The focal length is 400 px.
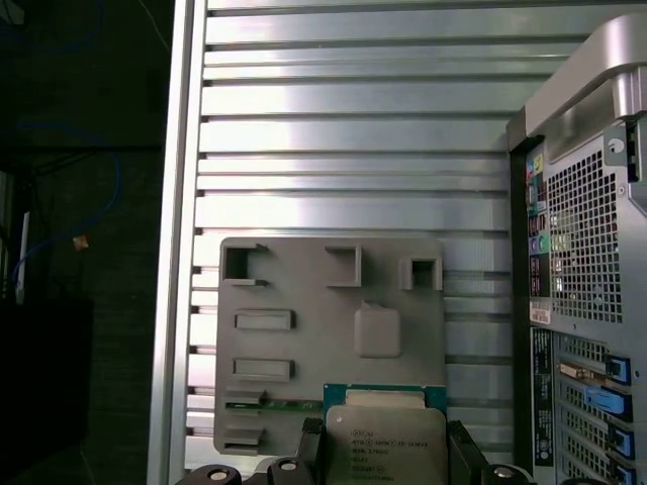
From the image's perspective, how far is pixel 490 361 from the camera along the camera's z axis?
375 mm

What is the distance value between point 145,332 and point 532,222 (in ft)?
3.932

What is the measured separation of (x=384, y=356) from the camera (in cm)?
24.2

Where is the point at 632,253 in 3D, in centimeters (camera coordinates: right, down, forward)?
(17.6, 0.3, 22.5)

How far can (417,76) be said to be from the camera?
40.6 centimetres

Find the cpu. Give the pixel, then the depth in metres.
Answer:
(384, 440), 0.124 metres

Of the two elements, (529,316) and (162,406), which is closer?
(529,316)

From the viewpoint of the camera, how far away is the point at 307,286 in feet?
1.270

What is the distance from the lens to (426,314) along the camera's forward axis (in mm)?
378

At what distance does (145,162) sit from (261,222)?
106.9 cm

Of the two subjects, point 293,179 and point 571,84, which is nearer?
point 571,84

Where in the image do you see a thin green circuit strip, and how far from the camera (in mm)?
(273,404), 371 mm

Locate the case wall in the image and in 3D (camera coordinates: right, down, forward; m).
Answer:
(586,254), at (0.180, 0.004, 0.272)

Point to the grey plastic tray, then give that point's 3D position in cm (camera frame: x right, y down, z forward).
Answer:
(304, 293), at (-1.9, 4.4, 38.7)

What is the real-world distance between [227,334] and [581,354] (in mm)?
306

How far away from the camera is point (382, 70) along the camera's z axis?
409mm

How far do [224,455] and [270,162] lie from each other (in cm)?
29.2

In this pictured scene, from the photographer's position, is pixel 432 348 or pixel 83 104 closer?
pixel 432 348

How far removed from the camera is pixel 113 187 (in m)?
1.303

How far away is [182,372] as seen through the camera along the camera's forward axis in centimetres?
39.7

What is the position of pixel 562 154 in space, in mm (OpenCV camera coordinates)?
(187, -73, 311)
